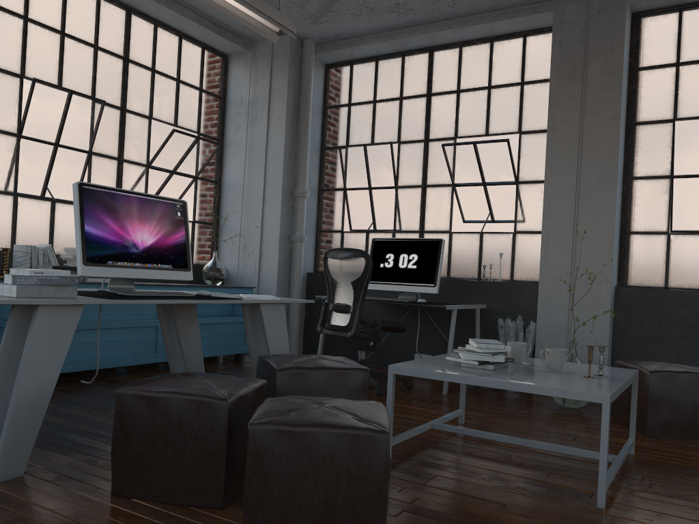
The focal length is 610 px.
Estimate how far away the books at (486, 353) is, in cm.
301.5
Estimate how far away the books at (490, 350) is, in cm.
299.9
